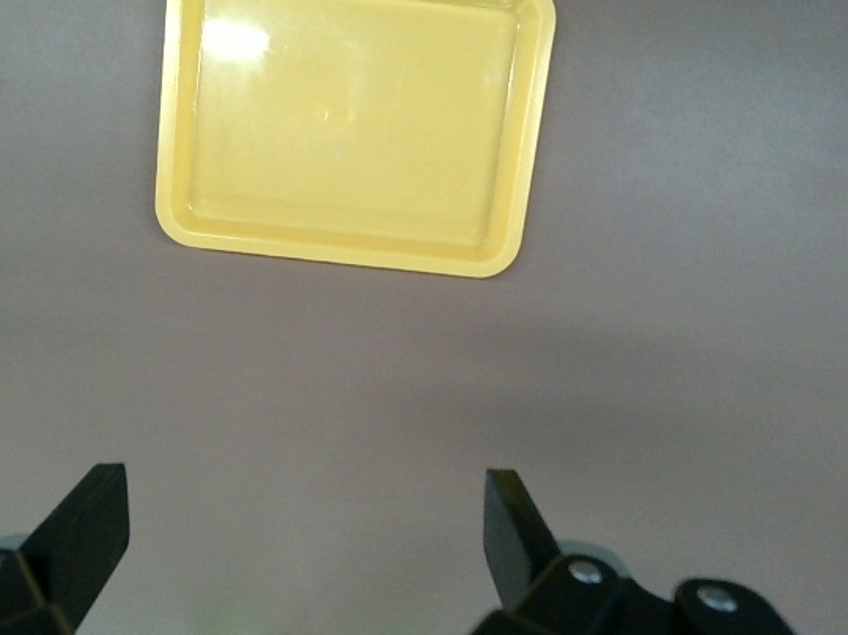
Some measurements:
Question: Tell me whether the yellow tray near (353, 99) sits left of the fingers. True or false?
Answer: False.

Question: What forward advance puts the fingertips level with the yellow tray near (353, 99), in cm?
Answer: Approx. 41.6 centimeters.

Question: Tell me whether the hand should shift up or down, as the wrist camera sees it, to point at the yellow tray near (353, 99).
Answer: Up.

